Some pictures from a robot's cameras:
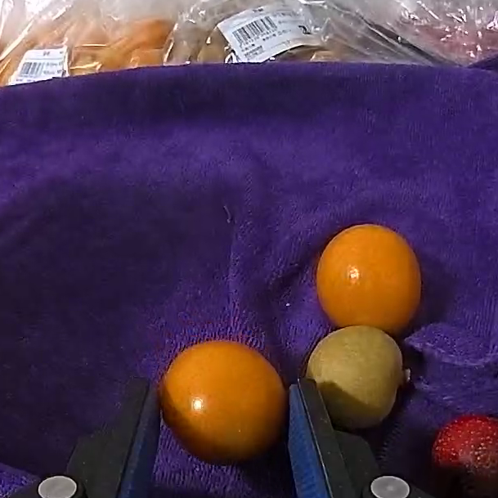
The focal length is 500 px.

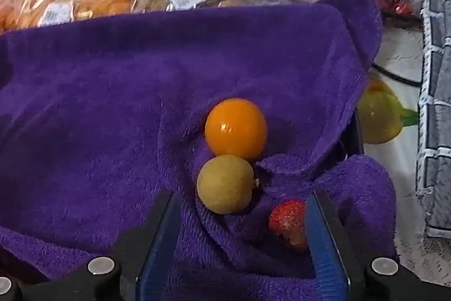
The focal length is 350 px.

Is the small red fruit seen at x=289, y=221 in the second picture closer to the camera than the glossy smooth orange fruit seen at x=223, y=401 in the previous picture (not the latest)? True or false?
false
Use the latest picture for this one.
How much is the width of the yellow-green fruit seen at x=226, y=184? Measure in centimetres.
2.6 cm
